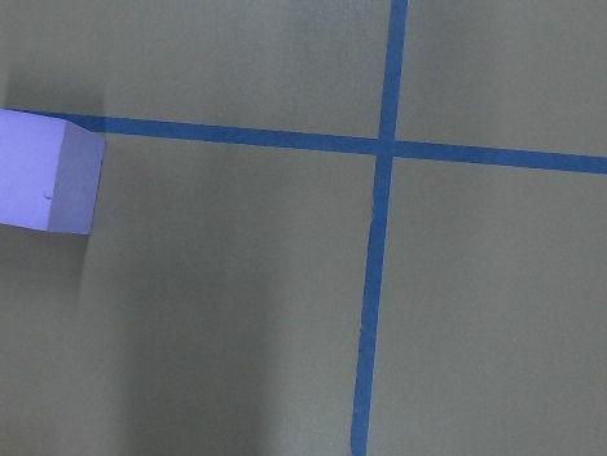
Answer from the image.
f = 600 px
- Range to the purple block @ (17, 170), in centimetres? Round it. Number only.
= 31
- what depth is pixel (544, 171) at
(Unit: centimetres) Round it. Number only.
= 37
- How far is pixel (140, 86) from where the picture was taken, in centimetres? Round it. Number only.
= 37
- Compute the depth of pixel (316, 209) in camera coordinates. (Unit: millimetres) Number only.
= 369
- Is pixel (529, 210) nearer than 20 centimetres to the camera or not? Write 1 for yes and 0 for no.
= 0
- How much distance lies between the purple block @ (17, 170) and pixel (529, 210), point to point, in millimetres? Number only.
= 294
